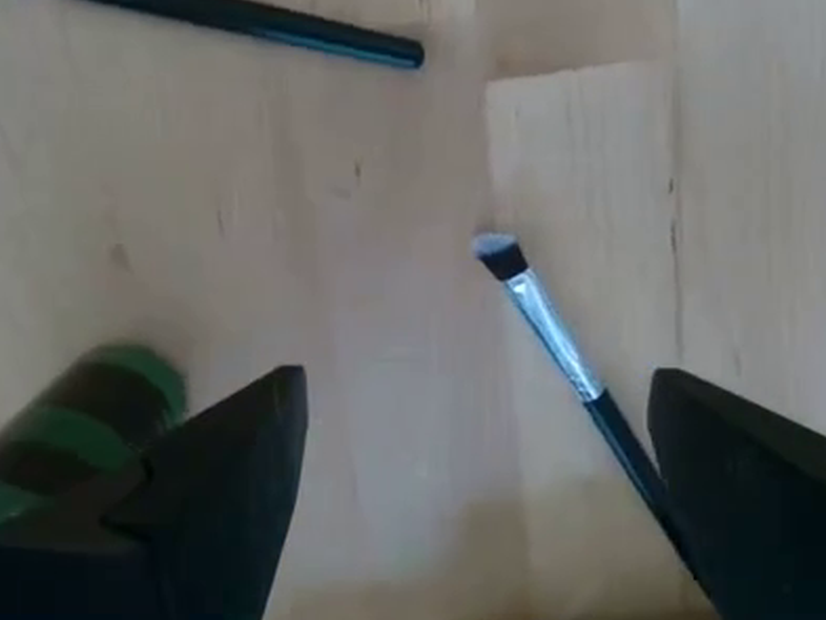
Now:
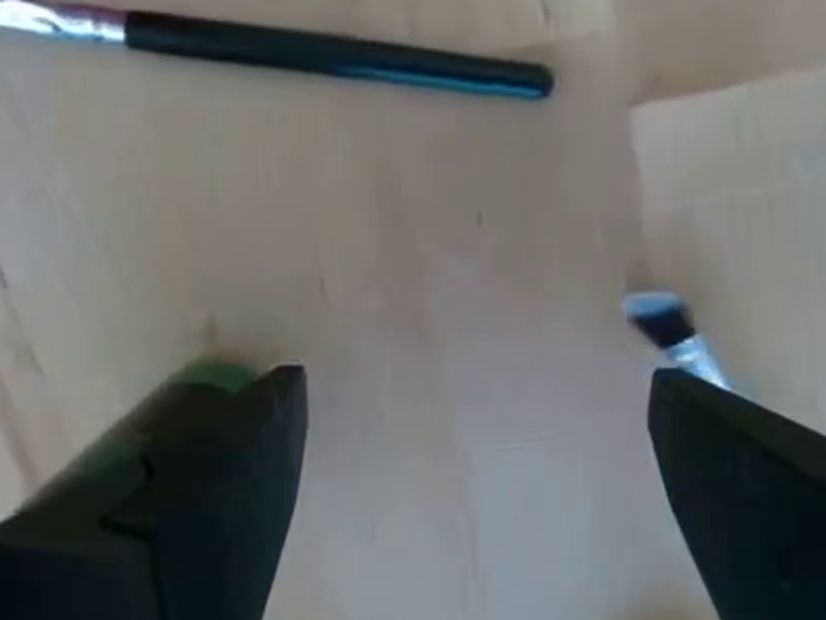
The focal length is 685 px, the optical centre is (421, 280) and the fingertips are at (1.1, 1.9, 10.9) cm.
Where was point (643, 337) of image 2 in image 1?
[487, 271]
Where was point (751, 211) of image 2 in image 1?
[574, 173]
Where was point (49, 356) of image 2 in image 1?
out of view
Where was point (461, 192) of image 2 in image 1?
[346, 143]
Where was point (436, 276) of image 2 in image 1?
[321, 214]
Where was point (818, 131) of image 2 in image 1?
[627, 112]
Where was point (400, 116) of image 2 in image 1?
[298, 75]
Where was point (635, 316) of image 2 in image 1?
[482, 254]
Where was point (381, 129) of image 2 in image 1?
[281, 85]
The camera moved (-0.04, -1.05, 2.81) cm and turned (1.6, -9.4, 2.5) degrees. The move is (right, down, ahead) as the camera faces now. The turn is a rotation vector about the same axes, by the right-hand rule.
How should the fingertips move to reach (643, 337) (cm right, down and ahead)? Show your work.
Match in image 1: (487, 271)
Lens distortion: small
Without the rotation = (487, 271) rotated by (-1.6, 9.4, -2.5) degrees = (603, 285)
Disparity in y = 285 − 337 = -52 px
Pixels from centre = 285 − 280 = 5 px
Depth = (focal length × move down − pixels from centre × move ahead) ÷ disparity = (685 × (-1.05) − 5 × 2.81) ÷ (-52) = (-719.25 − 14.05) ÷ (-52) = -733.3 ÷ (-52) = 14.1 cm
Right of the camera = (x − centre x) × depth ÷ focal length = (643 − 421) × 14.1 ÷ 685 = 4.6 cm
Down from the camera = (y − centre y) × depth ÷ focal length = (337 − 280) × 14.1 ÷ 685 = 1.2 cm
From the fingertips = (right, down, depth) − fingertips = (4.6, 1.2, 14.1) − (1.1, 1.9, 10.9) = (3.5, -0.7, 3.2) cm
Would closing now pinch that exact spot? no
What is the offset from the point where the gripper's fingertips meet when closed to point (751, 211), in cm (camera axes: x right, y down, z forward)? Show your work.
Match in image 1: (574, 173)
Lens distortion: small
Without the rotation = (574, 173) rotated by (-1.6, 9.4, -2.5) degrees = (692, 178)
Disparity in x = 692 − 751 = -59 px
Pixels from centre = 692 − 421 = 271 px
Depth = (focal length × move right − pixels from centre × move ahead) ÷ disparity = (685 × (-0.04) − 271 × 2.81) ÷ (-59) = (-27.4 − 761.51) ÷ (-59) = -788.91 ÷ (-59) = 13.4 cm
Right of the camera = (x − centre x) × depth ÷ focal length = (751 − 421) × 13.4 ÷ 685 = 6.5 cm
Down from the camera = (y − centre y) × depth ÷ focal length = (211 − 280) × 13.4 ÷ 685 = -1.3 cm
From the fingertips = (right, down, depth) − fingertips = (6.5, -1.3, 13.4) − (1.1, 1.9, 10.9) = (5.4, -3.2, 2.5) cm
Would closing now pinch that exact spot? no
